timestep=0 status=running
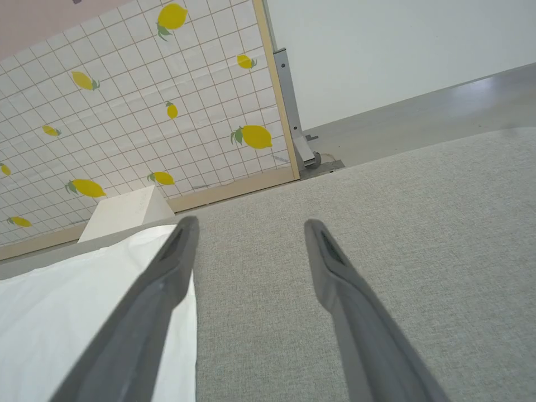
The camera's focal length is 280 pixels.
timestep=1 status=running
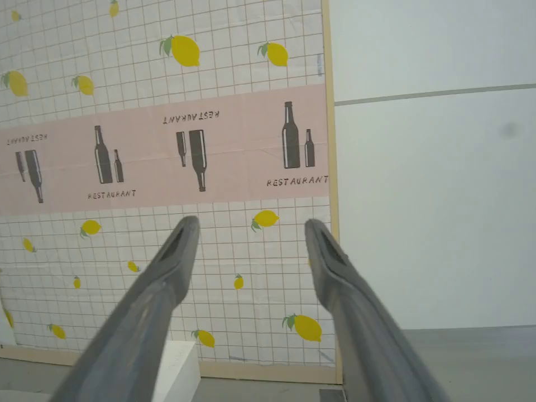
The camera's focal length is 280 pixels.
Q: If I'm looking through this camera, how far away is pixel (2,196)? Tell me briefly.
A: 90 cm.
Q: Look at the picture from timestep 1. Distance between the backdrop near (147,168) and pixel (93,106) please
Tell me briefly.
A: About 26 cm, straight-line.
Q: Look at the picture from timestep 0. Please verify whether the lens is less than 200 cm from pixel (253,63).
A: Yes.
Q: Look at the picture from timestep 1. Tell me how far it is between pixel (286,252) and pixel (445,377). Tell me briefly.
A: My estimate is 62 cm.
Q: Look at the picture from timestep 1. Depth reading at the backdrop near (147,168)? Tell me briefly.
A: The backdrop near (147,168) sits about 84 cm away.
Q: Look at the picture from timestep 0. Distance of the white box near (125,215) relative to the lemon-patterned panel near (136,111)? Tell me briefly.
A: roughly 32 cm
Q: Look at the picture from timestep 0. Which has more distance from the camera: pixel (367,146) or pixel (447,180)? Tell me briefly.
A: I think pixel (367,146).
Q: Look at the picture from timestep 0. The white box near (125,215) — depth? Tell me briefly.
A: 82 cm, roughly.
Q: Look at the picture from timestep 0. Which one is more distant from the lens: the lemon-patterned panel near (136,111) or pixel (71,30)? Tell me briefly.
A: The lemon-patterned panel near (136,111) is further away.
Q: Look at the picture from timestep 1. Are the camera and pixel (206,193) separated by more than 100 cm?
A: No.
